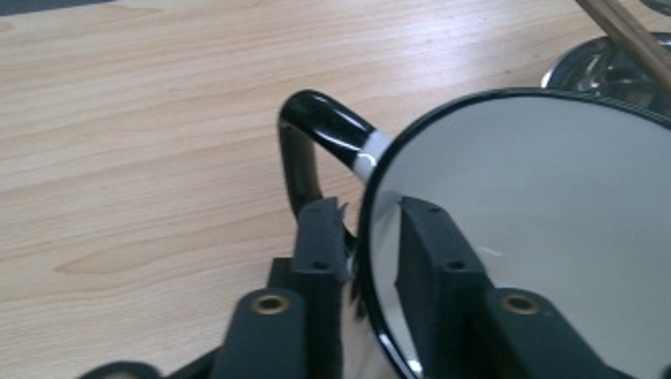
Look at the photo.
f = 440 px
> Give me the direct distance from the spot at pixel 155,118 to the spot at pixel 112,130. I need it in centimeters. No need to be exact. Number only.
2
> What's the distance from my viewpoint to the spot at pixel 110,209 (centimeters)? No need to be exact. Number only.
19
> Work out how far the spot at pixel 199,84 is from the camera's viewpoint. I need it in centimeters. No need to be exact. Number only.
24
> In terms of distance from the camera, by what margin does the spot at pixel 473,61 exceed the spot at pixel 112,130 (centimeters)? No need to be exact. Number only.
4
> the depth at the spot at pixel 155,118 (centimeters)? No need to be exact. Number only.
22
